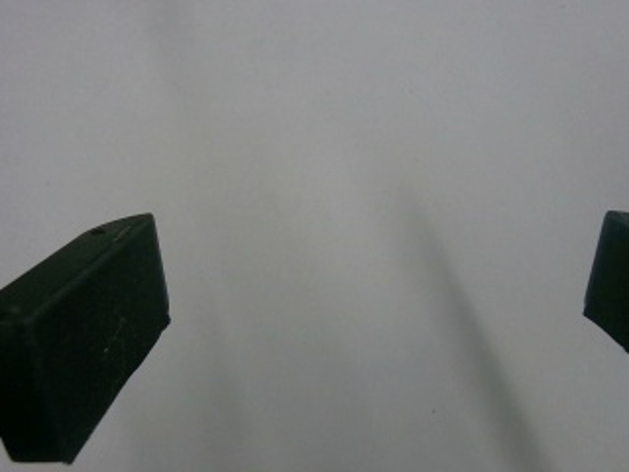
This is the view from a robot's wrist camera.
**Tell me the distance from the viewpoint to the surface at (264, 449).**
That's 169 mm.

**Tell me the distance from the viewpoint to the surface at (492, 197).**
That's 175 mm.

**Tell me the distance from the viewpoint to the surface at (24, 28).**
That's 252 mm.

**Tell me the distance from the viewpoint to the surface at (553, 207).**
That's 169 mm.

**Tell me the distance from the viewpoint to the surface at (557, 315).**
That's 159 mm.

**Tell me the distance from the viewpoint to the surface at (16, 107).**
That's 238 mm.

